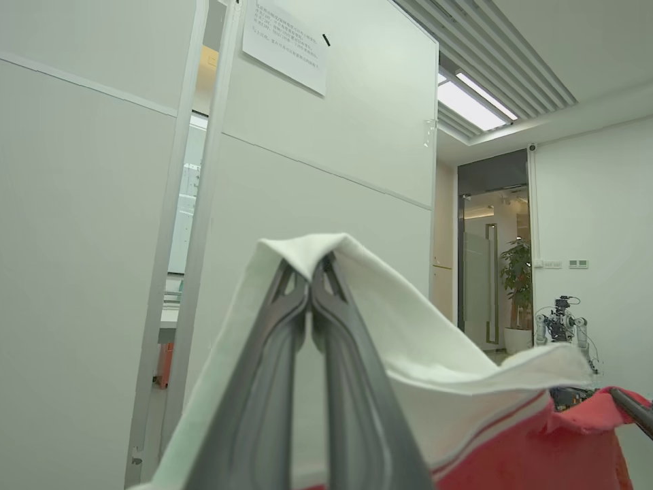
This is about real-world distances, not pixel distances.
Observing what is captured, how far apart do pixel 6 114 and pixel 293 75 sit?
727mm

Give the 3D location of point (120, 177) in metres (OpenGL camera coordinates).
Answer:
(-0.452, 0.149, -0.683)

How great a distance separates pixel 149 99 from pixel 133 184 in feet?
0.700

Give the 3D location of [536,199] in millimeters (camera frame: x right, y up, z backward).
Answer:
(2150, 468, -3549)

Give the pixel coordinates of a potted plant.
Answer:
(517, 272)

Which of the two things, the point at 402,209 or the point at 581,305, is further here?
the point at 581,305

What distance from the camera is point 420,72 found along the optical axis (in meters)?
1.465

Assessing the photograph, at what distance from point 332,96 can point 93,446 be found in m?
1.136

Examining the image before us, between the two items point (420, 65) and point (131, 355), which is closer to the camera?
point (131, 355)

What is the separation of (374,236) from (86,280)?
886 mm

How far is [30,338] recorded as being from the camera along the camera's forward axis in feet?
1.860

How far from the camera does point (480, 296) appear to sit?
158.79 inches

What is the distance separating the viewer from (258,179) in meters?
0.901

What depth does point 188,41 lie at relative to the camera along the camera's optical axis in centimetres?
80.0

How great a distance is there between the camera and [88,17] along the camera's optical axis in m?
0.649

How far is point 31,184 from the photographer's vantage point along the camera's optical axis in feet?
1.896

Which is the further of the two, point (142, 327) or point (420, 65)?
point (420, 65)

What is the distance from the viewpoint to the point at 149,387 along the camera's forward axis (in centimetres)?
70.4
